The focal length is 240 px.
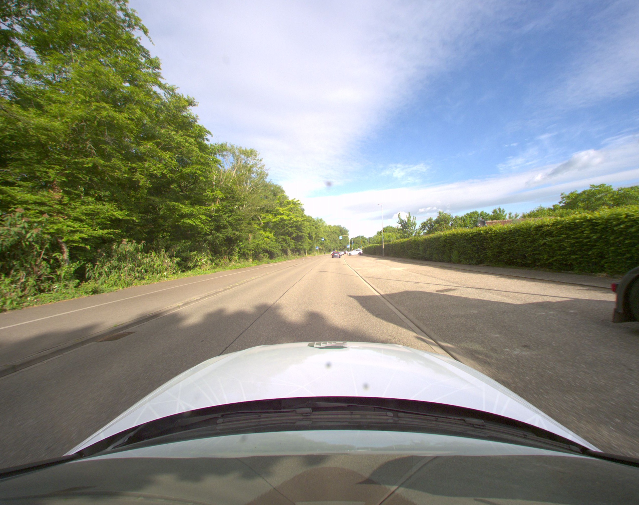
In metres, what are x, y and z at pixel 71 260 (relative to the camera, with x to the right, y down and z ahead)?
(-10.31, 0.37, 9.76)

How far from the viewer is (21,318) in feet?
21.3

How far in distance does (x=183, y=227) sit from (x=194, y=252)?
3.34 metres

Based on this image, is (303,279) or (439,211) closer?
(303,279)

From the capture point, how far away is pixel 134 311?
7.28 m

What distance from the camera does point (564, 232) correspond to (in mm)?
8854

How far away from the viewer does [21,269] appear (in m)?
8.12

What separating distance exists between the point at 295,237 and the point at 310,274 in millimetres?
43282

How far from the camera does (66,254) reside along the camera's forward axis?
9401 mm

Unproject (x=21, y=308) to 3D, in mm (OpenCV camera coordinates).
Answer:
(-9157, 1708, 7242)

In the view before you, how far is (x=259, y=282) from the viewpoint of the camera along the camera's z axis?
14.1 metres

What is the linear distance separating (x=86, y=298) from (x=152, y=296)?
7.35 ft

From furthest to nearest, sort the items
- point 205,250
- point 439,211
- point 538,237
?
point 439,211
point 205,250
point 538,237

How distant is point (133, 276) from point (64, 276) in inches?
124

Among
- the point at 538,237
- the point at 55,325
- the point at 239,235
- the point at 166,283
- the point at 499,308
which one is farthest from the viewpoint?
the point at 239,235

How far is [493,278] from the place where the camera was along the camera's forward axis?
9.34 meters

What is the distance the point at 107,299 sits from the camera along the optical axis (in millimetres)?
8911

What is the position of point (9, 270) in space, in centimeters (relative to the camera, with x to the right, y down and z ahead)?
(-1052, 64, 800)

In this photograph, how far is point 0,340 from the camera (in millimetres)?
4937

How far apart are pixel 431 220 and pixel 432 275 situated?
1487cm

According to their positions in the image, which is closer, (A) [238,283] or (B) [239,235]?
(A) [238,283]

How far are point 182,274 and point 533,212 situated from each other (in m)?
30.2

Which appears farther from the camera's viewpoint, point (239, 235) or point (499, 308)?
point (239, 235)
